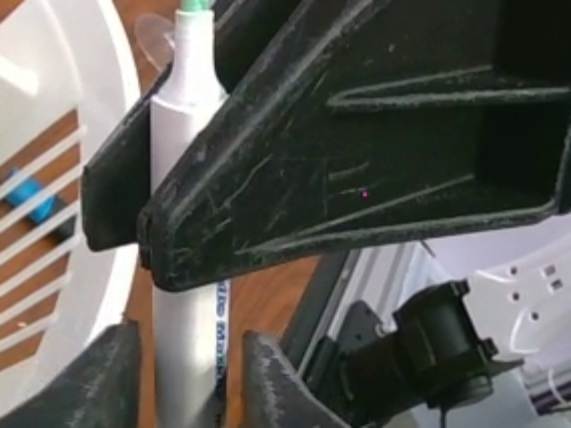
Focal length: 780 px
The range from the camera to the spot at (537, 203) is 0.147 m.
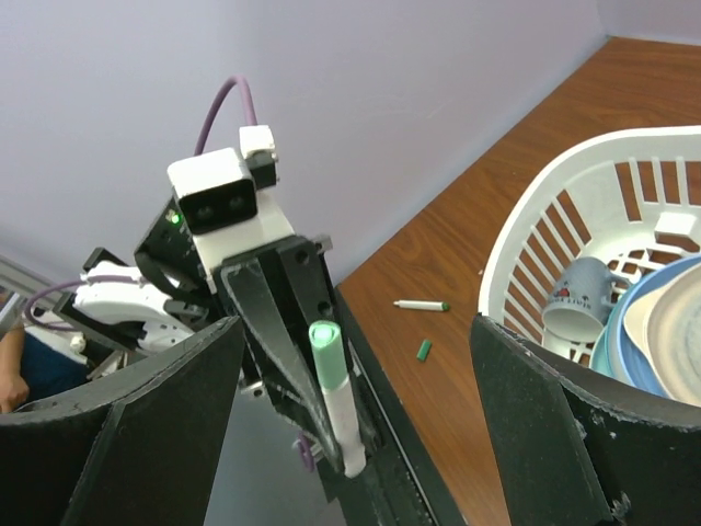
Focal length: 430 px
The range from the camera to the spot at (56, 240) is 0.686 m.
